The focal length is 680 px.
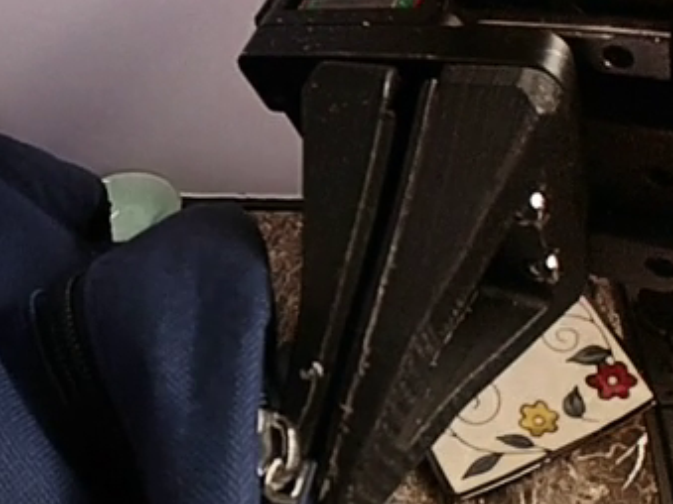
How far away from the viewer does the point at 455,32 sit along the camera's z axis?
11.9cm

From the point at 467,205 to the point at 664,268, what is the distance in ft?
0.208

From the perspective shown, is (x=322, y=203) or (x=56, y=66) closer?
(x=322, y=203)

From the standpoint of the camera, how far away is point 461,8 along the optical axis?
126 millimetres

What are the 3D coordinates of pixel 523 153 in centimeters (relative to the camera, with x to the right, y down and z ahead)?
(3.0, -1.5, 10.6)

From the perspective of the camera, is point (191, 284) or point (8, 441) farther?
point (191, 284)

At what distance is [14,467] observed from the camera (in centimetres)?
9.9

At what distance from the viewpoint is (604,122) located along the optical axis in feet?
0.392

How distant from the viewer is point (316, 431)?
11.1cm

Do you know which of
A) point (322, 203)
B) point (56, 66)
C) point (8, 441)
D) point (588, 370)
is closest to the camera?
point (8, 441)

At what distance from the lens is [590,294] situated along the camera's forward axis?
64.0cm

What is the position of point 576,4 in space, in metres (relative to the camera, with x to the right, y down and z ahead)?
(0.045, -0.044, 0.114)

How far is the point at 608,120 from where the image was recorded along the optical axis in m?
0.119

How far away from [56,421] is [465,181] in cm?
8.1

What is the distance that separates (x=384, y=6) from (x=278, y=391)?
77 millimetres

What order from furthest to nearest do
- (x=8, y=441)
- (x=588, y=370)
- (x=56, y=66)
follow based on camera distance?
(x=56, y=66) → (x=588, y=370) → (x=8, y=441)

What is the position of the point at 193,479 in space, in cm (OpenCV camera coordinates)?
(-1.9, 3.2, 9.1)

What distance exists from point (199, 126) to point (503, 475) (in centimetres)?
49.1

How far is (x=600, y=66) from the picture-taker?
0.115 metres

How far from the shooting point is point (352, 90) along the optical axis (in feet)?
0.403

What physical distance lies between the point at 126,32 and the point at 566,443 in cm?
57.5

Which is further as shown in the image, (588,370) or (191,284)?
(588,370)

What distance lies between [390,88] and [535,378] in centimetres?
49.0
